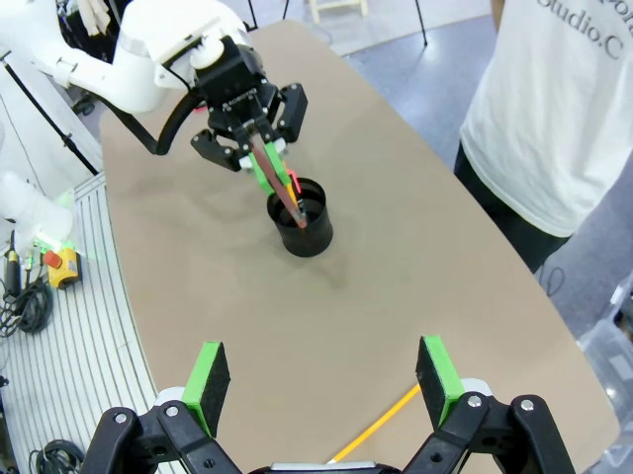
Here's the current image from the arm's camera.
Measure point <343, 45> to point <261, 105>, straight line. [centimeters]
~229.3 centimeters
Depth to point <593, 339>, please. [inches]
~44.0 inches
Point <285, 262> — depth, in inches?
~22.1 inches
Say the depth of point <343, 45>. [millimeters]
~2251 millimeters
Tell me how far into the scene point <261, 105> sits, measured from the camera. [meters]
~0.354 meters
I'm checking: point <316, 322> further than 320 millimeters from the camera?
yes
